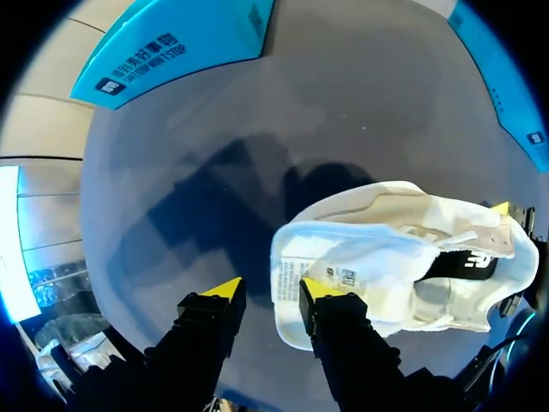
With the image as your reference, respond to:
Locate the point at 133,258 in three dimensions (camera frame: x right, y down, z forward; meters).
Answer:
(-0.244, 0.085, 0.240)

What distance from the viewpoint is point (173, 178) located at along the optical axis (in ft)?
0.66

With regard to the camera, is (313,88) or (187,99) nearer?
(313,88)

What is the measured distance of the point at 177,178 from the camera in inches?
7.90

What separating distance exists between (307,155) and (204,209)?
0.12 meters

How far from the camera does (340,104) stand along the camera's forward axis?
0.15 meters

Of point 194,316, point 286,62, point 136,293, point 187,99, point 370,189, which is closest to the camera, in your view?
point 194,316

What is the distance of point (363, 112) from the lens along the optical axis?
0.15 m

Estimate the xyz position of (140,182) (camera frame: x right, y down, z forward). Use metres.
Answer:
(-0.202, -0.042, 0.220)

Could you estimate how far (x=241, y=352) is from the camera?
7.93 inches

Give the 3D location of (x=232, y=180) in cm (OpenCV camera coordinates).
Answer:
(-4.2, -3.0, 18.3)

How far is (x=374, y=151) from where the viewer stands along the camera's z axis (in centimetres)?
14.8

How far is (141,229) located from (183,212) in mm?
100

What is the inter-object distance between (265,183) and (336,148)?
77mm

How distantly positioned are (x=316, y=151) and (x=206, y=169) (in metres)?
0.12

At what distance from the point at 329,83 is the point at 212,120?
138 millimetres

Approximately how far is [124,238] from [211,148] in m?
0.24

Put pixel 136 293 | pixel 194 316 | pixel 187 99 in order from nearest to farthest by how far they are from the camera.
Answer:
pixel 194 316, pixel 187 99, pixel 136 293

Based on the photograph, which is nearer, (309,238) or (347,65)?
(309,238)

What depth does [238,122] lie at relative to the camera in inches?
6.96

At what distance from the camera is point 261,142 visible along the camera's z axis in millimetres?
173

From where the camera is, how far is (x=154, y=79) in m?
0.18

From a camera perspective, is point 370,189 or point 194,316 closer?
point 194,316
